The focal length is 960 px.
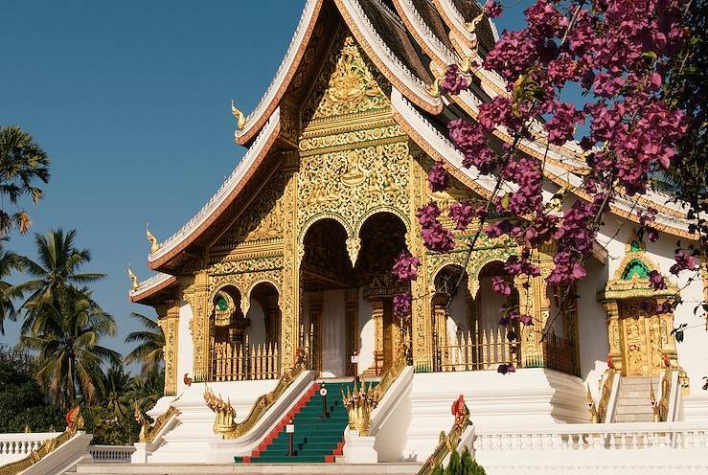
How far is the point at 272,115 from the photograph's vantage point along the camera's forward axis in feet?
46.4

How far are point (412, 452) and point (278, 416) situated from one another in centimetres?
194

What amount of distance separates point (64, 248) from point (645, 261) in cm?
1955

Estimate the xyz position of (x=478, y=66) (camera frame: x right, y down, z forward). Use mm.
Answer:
(730, -1002, 5598)

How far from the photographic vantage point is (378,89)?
1425 centimetres

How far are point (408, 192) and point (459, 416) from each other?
14.2 feet

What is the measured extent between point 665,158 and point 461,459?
5.29 m

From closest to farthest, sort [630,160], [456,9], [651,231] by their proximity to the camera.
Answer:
1. [630,160]
2. [651,231]
3. [456,9]

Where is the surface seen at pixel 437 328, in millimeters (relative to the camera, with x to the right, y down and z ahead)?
(1192, 1308, 13656)

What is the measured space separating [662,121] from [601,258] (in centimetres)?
933

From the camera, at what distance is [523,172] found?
423cm

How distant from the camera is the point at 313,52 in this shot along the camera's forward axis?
1452 centimetres

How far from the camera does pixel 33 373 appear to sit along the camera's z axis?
25.7 metres

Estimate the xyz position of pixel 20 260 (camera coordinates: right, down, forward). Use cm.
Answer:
(-921, 65, 2639)

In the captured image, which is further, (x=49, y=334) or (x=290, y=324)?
(x=49, y=334)

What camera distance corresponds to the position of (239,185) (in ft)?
46.1

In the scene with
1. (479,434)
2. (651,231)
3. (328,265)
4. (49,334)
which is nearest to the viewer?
(651,231)

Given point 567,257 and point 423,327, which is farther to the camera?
point 423,327

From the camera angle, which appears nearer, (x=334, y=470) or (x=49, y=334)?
(x=334, y=470)

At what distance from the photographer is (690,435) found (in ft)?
30.3

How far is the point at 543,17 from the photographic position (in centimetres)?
447

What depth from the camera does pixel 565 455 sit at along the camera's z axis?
31.6ft

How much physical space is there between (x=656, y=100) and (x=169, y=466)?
8803mm
